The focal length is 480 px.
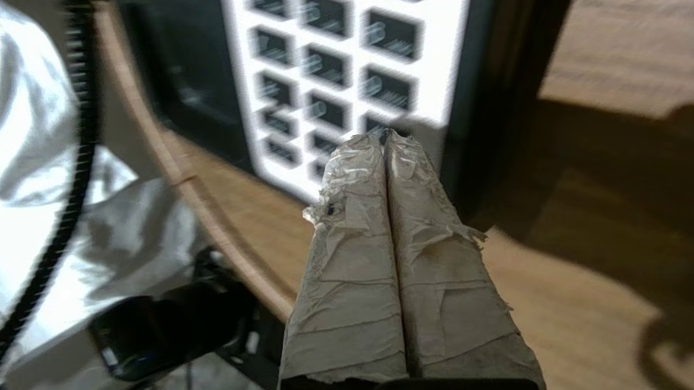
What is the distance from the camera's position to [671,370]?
6.41 inches

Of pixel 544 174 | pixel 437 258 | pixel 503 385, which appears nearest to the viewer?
pixel 503 385

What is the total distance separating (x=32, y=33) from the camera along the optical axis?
0.477 meters

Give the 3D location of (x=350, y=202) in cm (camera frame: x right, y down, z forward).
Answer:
(0.0, 0.1, 10.0)

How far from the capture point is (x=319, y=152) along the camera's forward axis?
0.506 ft

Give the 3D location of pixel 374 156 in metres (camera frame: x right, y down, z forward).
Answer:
(0.006, -0.009, 0.112)

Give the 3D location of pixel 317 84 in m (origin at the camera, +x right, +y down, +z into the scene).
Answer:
(-0.009, -0.032, 0.138)

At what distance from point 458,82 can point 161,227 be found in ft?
2.244

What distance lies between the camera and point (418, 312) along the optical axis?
0.263 ft

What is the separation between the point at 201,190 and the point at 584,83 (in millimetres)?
206

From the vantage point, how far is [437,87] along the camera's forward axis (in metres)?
0.120

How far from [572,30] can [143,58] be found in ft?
0.490

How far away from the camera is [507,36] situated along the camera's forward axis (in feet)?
0.371

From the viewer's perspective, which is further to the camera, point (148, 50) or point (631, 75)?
point (148, 50)

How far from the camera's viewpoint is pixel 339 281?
8.5cm

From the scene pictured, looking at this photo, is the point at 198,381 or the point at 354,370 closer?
the point at 354,370

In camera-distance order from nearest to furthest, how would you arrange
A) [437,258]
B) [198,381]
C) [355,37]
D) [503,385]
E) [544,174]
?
[503,385] → [437,258] → [355,37] → [544,174] → [198,381]

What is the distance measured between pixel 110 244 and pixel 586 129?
2.186 feet

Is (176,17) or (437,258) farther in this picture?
(176,17)

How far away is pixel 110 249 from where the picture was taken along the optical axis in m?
0.665

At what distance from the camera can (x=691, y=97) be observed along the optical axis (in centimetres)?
12.0

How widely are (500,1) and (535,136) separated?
5.6cm
